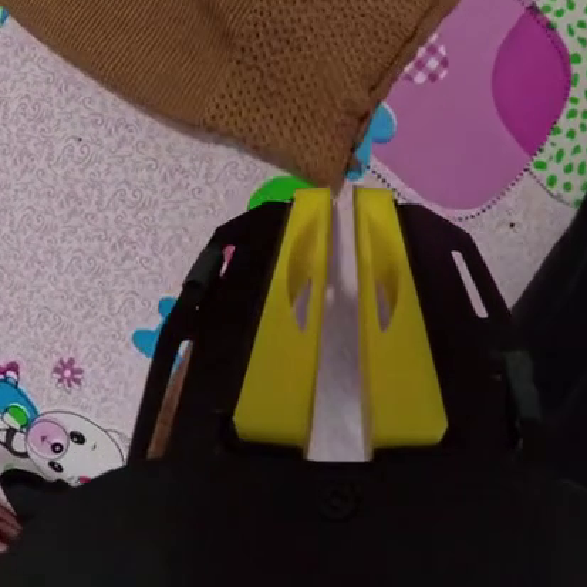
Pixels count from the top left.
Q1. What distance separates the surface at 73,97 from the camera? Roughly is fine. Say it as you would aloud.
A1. Nineteen centimetres.

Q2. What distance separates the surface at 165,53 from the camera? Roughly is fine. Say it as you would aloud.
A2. Seventeen centimetres.

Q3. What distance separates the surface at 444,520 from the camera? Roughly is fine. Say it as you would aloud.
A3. Five centimetres.

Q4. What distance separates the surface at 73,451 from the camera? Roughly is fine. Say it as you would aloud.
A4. Twenty-nine centimetres.

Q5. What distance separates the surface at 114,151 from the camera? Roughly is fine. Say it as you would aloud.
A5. Twenty centimetres.

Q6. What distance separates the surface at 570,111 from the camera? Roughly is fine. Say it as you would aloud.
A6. Nineteen centimetres.

